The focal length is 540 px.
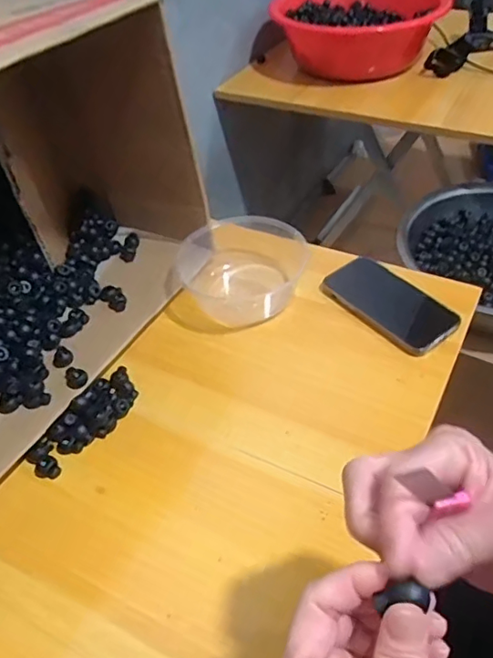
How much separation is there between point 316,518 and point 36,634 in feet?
0.719

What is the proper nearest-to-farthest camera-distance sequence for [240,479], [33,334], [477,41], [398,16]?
[240,479] < [33,334] < [477,41] < [398,16]

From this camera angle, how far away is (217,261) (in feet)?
2.203

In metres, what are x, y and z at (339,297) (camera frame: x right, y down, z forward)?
(0.103, -0.035, 0.592)

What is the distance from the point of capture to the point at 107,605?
0.403m

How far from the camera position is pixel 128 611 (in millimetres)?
398

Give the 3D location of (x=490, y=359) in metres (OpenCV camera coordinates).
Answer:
(0.365, 0.045, 0.784)

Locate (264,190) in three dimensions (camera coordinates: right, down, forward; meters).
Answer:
(0.056, -0.407, 1.587)

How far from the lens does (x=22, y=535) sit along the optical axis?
44.8 cm

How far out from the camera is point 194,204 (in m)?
0.630

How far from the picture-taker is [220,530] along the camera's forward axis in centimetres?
43.2

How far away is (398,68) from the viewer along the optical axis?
3.360 ft

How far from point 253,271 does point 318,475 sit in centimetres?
27.9

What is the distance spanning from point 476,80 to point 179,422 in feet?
2.859

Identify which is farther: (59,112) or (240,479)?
(59,112)

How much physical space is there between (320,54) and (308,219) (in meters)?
0.755

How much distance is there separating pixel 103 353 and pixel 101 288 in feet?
0.305

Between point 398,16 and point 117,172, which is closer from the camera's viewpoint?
point 117,172

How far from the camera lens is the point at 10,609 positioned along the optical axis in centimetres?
40.8

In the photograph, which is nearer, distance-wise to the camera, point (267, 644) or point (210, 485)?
point (267, 644)

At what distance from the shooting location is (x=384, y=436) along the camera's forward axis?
47.4 centimetres

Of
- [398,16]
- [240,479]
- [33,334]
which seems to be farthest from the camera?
[398,16]

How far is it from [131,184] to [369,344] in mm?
332
